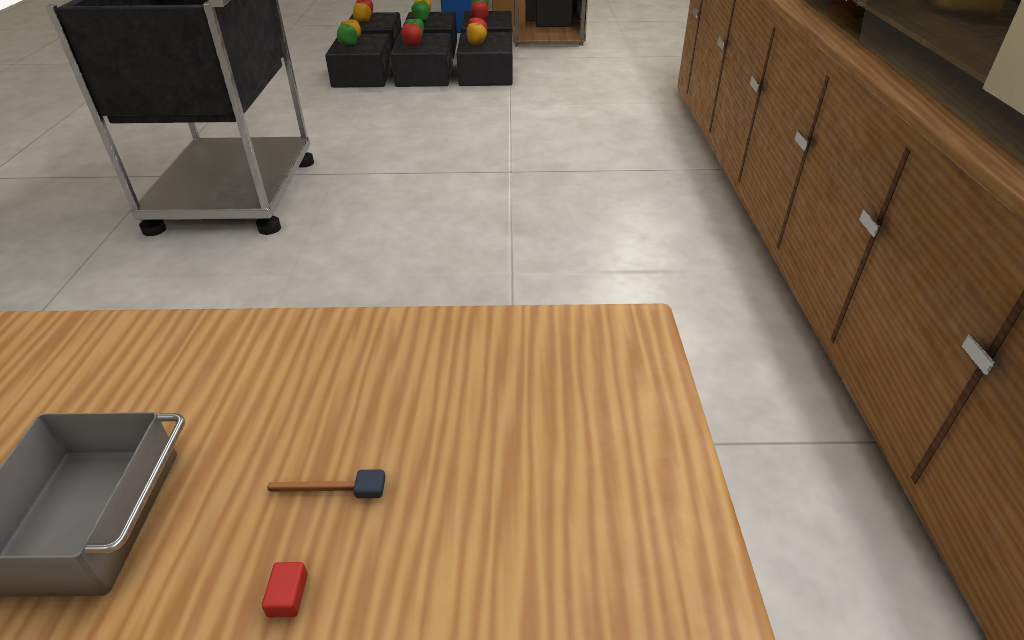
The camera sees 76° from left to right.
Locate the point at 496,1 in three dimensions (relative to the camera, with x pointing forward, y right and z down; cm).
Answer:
(509.2, -12.0, -247.1)

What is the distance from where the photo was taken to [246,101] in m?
2.72

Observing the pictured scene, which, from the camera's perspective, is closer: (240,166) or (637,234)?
(637,234)

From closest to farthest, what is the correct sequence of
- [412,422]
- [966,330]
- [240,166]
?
[412,422]
[966,330]
[240,166]

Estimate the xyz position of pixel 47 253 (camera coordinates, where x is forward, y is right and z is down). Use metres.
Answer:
(2.819, -1.995, -0.286)

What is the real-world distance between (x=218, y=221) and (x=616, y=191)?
187.3 cm

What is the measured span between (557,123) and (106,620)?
139.33 inches

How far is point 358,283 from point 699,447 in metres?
1.98

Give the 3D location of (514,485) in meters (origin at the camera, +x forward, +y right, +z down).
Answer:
(0.826, 0.003, 0.208)

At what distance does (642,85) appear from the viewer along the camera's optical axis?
430.7 centimetres

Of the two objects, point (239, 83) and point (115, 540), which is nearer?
point (115, 540)

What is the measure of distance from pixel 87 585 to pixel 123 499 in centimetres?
9.2

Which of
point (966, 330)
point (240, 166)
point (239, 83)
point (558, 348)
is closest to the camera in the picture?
point (558, 348)

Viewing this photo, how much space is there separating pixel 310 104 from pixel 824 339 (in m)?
3.30

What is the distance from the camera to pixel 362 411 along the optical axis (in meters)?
0.93

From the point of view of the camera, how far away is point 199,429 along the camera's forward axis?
35.56 inches

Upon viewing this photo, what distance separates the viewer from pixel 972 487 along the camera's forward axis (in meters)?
1.54

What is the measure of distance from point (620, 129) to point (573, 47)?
152.2 centimetres

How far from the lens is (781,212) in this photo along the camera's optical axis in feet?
8.57

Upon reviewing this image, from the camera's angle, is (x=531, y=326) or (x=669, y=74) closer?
(x=531, y=326)

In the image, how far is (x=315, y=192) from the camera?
321.8 centimetres

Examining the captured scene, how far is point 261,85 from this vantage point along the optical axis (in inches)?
113.36

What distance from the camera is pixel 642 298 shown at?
99.71 inches
